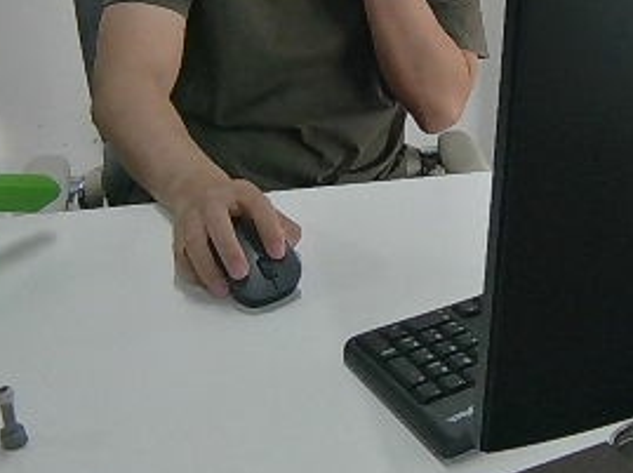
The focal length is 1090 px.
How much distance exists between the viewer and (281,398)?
30.23 inches

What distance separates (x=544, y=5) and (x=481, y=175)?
695mm

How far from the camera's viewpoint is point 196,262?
2.941ft

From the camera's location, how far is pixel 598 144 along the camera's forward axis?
1.379ft

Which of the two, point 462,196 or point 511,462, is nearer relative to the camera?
point 511,462

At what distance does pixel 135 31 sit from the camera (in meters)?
1.195

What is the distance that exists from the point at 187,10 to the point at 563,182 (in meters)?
0.898

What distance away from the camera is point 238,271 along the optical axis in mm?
872

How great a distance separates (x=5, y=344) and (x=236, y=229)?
0.194 metres

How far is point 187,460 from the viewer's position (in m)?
0.717

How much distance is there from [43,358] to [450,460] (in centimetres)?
31.4

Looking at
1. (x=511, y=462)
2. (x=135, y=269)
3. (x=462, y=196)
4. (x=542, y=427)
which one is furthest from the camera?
(x=462, y=196)

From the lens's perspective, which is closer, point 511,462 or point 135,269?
point 511,462

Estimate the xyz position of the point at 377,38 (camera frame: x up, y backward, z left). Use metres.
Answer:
(0.233, -1.275, -0.071)

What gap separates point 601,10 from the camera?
15.35 inches

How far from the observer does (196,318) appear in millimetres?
865

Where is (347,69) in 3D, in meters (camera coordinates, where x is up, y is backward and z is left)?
(0.204, -1.329, -0.037)

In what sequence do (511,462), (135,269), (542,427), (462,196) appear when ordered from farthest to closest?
(462,196) > (135,269) > (511,462) > (542,427)

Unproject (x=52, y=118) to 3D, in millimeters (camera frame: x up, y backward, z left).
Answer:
(241, -2299, 525)

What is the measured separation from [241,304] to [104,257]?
0.153m

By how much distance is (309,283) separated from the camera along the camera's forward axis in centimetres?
90.3

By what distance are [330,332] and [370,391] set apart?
0.270 feet
